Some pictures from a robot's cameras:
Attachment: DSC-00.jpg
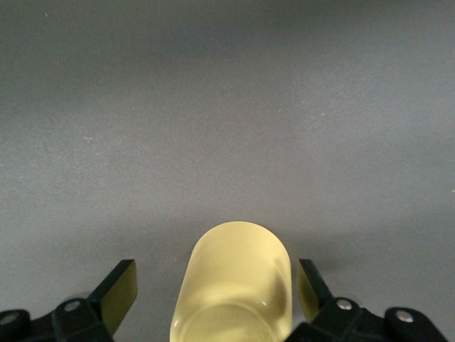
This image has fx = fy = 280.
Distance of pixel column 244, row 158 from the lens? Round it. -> 20 cm
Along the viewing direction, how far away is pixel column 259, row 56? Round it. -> 20 cm
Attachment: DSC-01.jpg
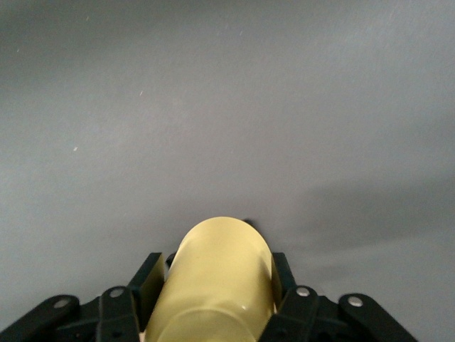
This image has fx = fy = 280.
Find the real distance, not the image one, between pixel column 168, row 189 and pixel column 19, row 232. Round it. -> 26 cm
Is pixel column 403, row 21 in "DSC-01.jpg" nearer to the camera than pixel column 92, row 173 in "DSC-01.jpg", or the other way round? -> pixel column 403, row 21 in "DSC-01.jpg"
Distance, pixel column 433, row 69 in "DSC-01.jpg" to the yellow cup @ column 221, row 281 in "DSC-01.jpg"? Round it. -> 31 cm
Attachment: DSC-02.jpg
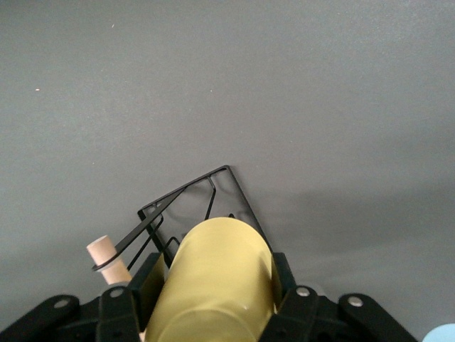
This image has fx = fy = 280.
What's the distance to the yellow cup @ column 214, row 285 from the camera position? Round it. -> 12 cm
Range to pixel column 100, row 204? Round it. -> 36 cm
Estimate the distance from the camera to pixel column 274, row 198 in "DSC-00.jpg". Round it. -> 20 cm
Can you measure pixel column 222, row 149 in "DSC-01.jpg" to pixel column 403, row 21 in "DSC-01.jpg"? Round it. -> 23 cm
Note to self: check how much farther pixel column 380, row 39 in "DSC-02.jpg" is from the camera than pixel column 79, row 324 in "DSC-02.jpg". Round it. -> 19 cm
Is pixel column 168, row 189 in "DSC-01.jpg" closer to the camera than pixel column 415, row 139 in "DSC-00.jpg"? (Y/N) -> N
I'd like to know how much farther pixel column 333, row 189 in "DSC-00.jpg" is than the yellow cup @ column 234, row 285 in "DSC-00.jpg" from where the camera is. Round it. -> 7 cm
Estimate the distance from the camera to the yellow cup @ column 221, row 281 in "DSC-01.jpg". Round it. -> 13 cm
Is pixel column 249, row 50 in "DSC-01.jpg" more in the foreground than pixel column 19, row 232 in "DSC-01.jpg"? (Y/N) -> Y
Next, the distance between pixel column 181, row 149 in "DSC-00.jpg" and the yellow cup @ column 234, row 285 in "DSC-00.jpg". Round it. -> 11 cm
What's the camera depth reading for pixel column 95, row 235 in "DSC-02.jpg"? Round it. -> 37 cm
